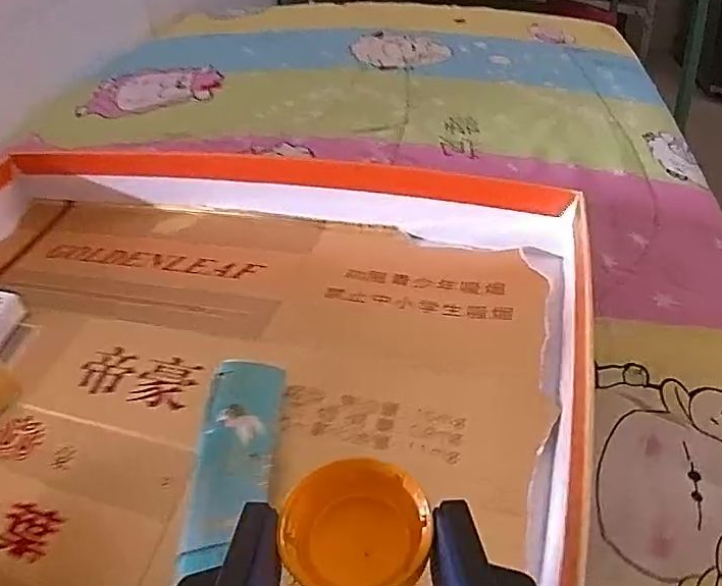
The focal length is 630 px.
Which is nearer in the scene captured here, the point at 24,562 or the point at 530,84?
the point at 24,562

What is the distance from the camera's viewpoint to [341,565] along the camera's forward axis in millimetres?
113

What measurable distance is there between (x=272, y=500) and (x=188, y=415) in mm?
46

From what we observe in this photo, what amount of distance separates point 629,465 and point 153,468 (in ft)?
0.498

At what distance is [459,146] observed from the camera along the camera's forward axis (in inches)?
13.91

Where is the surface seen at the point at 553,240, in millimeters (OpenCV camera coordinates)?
(80, -23, 255)

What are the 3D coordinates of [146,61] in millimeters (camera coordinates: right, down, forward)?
(-197, -218, 530)

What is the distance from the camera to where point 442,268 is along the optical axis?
10.15 inches

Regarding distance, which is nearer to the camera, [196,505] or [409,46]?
[196,505]

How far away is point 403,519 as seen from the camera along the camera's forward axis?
0.387 feet

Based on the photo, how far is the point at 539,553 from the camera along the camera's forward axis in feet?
0.521

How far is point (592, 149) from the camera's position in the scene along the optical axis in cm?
35.5

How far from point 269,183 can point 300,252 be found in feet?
0.125

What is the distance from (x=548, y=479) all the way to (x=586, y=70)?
15.96 inches

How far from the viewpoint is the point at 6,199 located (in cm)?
30.8

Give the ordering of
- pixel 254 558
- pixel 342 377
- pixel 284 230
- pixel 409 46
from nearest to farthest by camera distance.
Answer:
pixel 254 558
pixel 342 377
pixel 284 230
pixel 409 46

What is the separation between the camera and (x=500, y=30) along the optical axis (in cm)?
56.1
